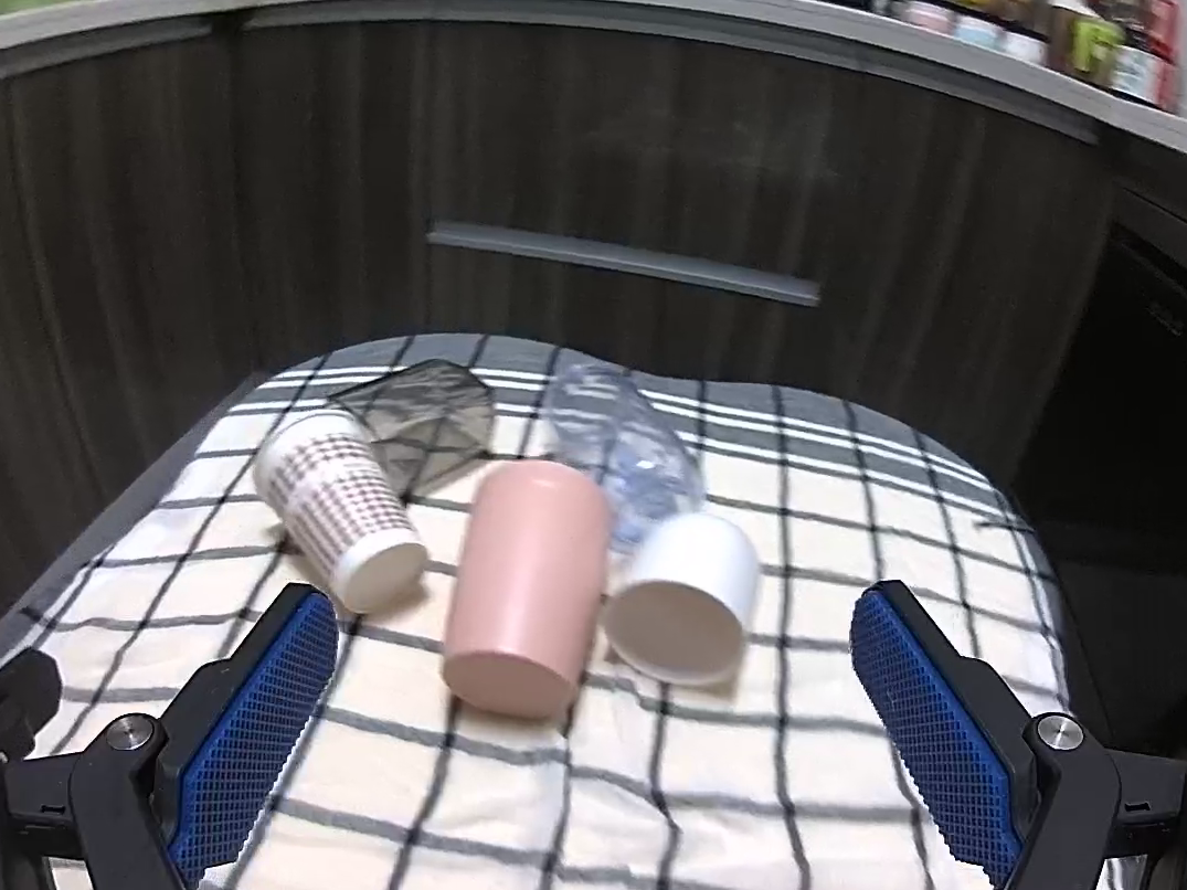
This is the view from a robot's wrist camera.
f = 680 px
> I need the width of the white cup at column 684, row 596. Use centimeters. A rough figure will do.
Something like 6 cm.
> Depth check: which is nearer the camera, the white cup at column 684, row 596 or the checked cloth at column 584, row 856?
The checked cloth is nearer.
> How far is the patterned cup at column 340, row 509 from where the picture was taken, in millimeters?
Approximately 309 mm.
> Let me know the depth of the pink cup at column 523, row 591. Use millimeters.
Depth: 276 mm.
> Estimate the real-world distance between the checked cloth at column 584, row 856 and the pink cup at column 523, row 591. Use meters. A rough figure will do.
They're about 0.12 m apart.
